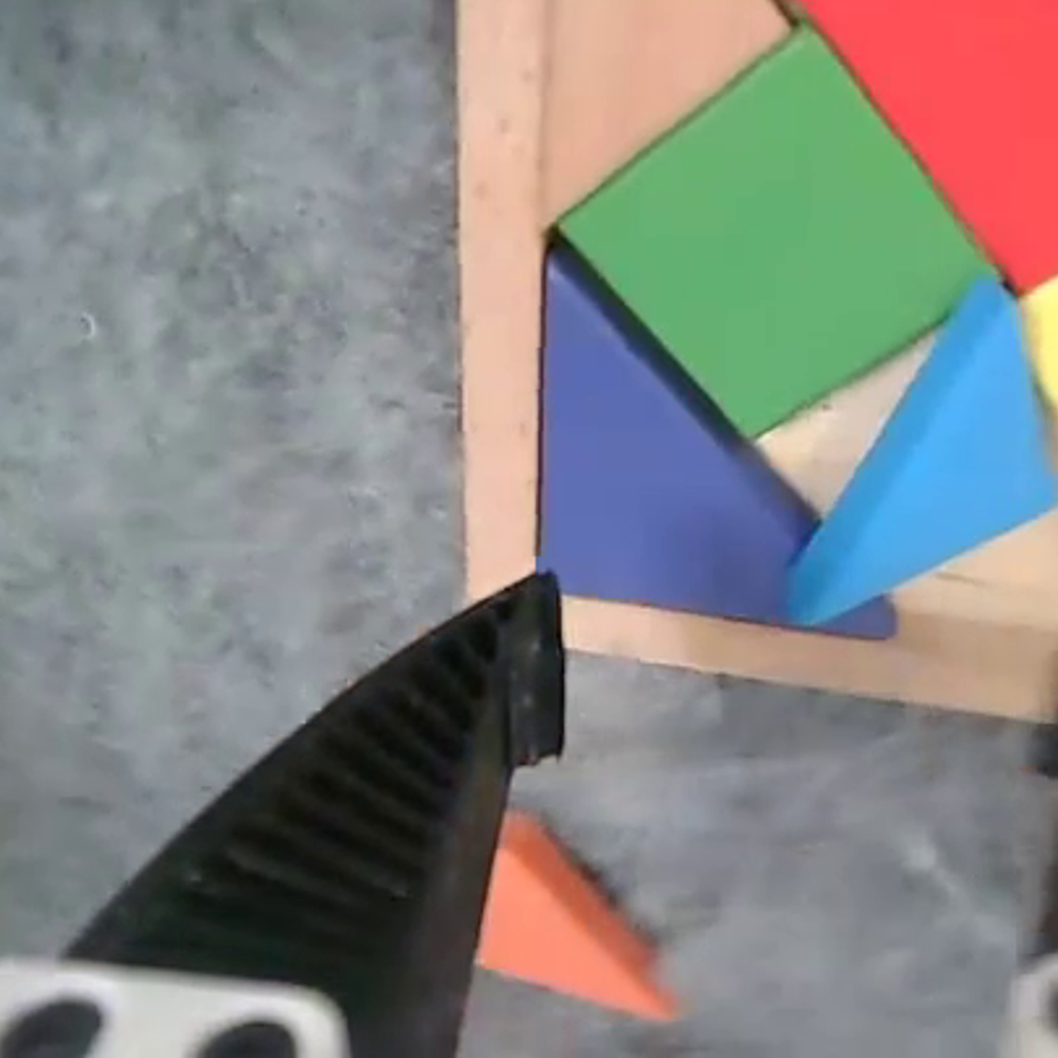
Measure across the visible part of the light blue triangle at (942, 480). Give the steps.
Physical size ≈ 2.1 cm
Edge pixels: (877, 439), (1016, 527)
Apparent size = √((1016 − 877)² + (527 − 439)²) = 165 px
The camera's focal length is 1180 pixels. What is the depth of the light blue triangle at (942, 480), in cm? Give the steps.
Distance = focal length × physical size ÷ apparent size = 1180 × 2.1 ÷ 165 = 15.0 cm
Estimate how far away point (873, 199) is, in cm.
13.3
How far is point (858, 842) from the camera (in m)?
0.20
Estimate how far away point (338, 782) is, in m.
0.10
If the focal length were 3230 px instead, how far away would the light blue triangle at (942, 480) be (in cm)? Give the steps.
Distance = focal length × physical size ÷ apparent size = 3230 × 2.1 ÷ 165 = 41.1 cm
